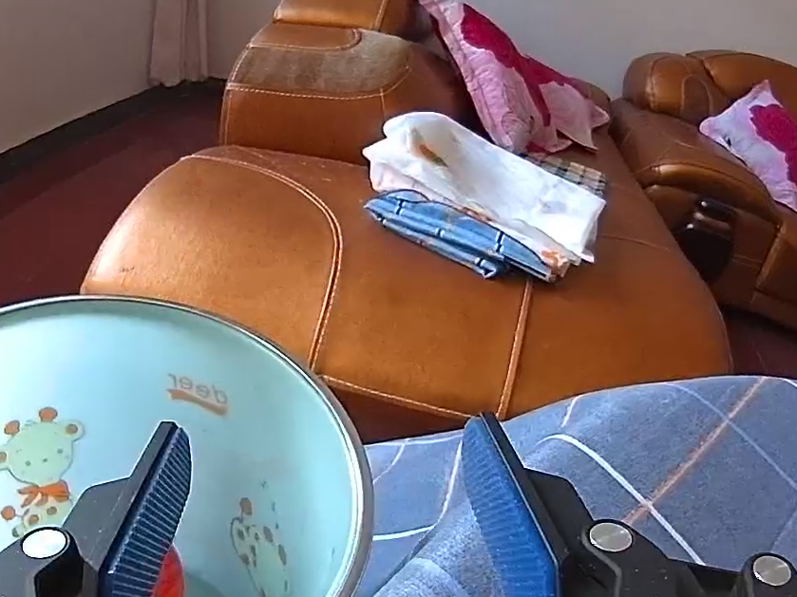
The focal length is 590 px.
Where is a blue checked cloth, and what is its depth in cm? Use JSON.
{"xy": [414, 217], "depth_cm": 83.9}
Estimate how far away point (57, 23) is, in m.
1.749
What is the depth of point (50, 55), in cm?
177.4
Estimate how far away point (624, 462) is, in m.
0.217
